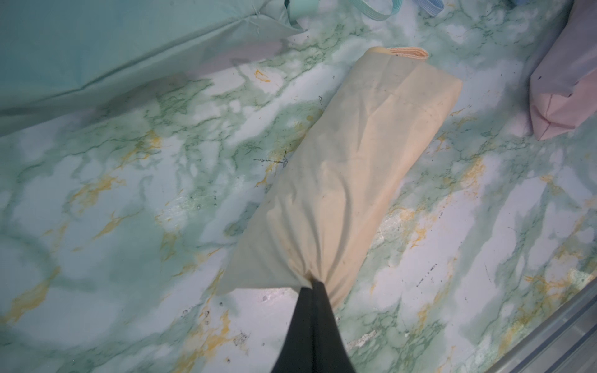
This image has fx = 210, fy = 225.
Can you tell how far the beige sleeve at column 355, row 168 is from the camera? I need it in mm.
109
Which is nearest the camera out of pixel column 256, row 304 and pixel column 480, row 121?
pixel column 256, row 304
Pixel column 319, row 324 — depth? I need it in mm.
72
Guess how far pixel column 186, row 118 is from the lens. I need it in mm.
143
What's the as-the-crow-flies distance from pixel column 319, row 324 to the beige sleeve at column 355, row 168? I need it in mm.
67
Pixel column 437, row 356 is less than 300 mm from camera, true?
Yes.
